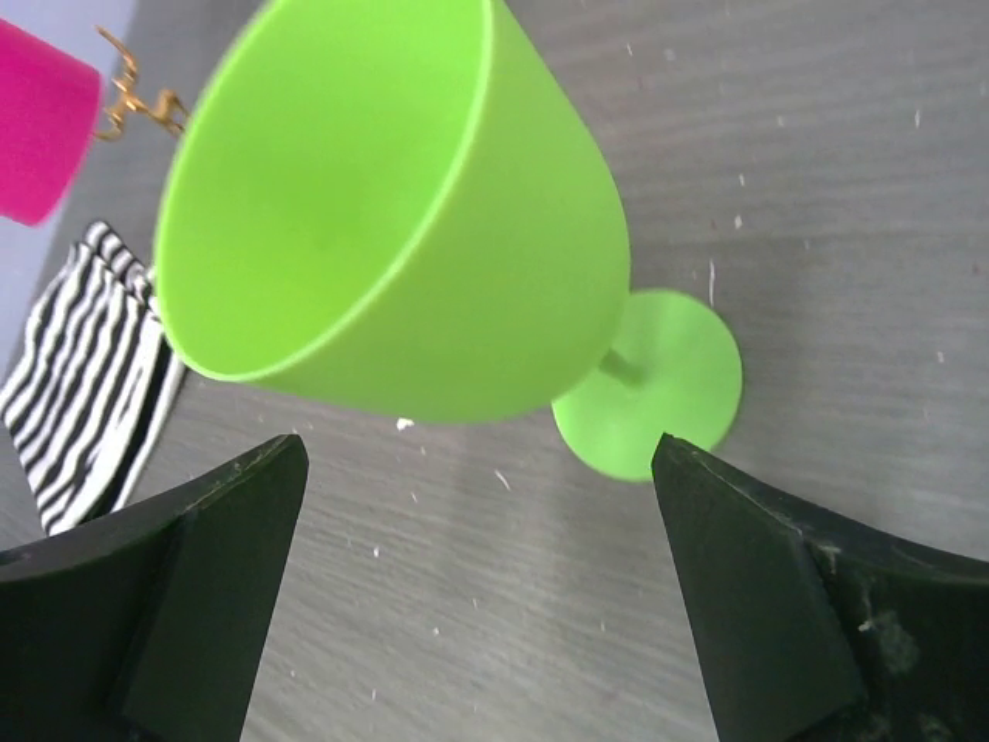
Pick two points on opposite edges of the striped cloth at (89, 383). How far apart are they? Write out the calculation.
Actual span ≈ 20.5 cm
Edges: (35, 498), (145, 267)
Apparent span = √((145 - 35)² + (498 - 267)²) = 256 px
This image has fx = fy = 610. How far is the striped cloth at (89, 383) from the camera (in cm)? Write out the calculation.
Distance from the camera = focal length × actual span / apparent span = 610 × 20.5 / 256 = 48.8 cm
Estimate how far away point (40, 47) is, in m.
0.257
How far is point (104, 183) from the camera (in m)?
0.609
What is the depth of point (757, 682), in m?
0.094
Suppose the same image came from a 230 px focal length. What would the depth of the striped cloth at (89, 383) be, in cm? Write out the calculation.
Distance from the camera = focal length × actual span / apparent span = 230 × 20.5 / 256 = 18.4 cm
